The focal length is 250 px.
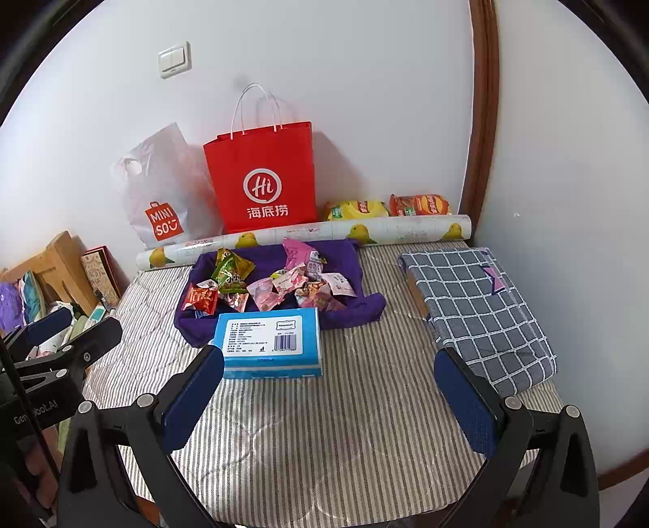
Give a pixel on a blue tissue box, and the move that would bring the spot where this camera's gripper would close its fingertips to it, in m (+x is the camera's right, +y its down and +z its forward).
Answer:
(269, 341), offset (-0.083, 0.052, 0.196)

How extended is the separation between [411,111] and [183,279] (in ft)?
2.311

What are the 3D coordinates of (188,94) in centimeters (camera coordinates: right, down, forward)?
(-34.6, -44.7, 41.8)

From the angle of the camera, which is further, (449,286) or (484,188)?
(484,188)

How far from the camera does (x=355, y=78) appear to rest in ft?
1.501

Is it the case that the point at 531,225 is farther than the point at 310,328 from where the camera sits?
Yes

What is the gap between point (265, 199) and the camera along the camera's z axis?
1.718 feet

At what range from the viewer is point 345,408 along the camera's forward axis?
0.306 metres

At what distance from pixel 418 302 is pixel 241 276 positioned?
1.157ft

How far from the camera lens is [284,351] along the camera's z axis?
314mm

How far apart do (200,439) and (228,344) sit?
0.498ft

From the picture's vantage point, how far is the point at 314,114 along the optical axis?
513mm

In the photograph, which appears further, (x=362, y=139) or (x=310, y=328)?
(x=362, y=139)

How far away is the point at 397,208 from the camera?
24.87 inches

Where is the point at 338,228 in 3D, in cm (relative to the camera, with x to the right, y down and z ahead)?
(1.9, -10.2, 53.8)

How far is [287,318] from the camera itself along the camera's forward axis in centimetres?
35.4

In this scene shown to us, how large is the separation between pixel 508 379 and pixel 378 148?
59.4 centimetres

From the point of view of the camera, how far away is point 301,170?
49.0 centimetres
